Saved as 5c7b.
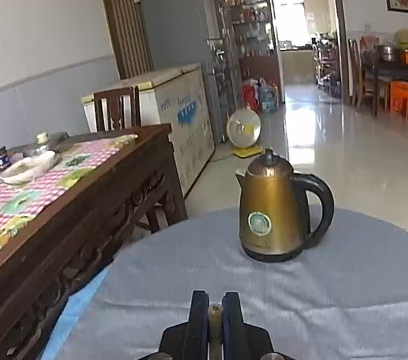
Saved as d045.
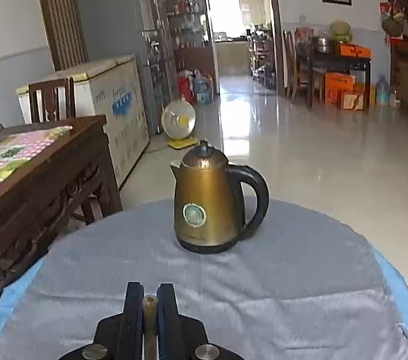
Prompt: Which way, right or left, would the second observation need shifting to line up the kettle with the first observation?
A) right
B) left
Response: A

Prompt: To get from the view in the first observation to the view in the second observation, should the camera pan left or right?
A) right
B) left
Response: A

